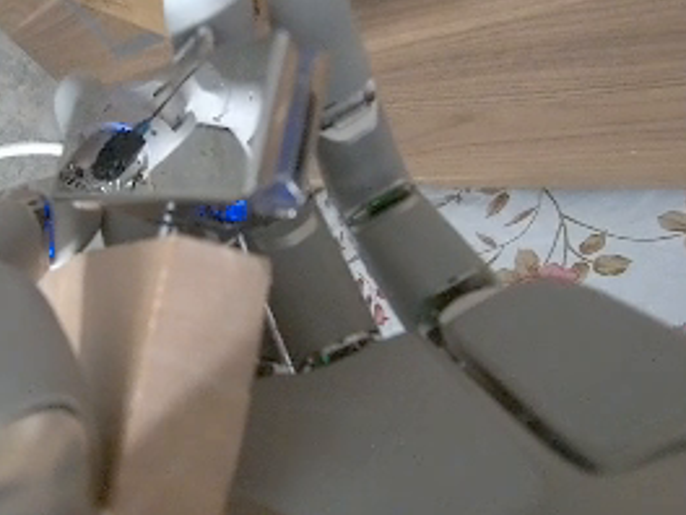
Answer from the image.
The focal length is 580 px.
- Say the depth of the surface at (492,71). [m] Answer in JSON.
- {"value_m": 0.463}
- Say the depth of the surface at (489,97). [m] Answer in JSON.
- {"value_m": 0.488}
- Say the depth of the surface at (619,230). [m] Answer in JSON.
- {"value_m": 0.517}
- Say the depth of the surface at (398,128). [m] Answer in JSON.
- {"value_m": 0.563}
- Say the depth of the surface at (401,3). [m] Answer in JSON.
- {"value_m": 0.438}
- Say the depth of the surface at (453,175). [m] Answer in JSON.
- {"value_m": 0.595}
